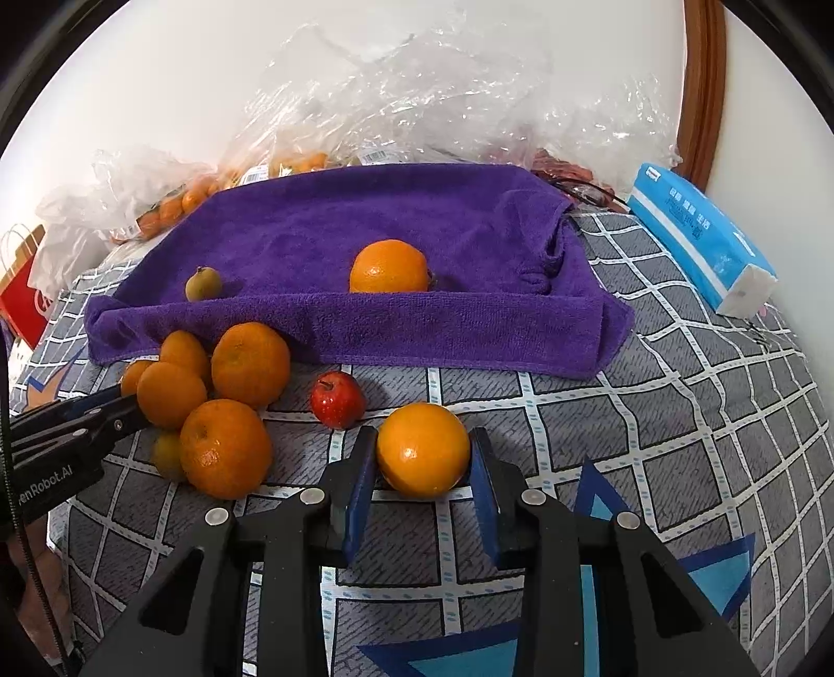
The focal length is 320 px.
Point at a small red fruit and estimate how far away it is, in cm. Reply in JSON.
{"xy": [337, 400], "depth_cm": 12.5}
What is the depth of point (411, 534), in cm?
10.3
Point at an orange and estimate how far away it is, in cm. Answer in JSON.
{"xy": [421, 442], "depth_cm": 9.8}
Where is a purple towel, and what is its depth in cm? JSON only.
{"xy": [516, 299], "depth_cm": 13.1}
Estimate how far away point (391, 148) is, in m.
0.285
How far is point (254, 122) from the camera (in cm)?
28.5
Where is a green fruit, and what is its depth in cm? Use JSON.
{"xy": [204, 285], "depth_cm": 17.5}
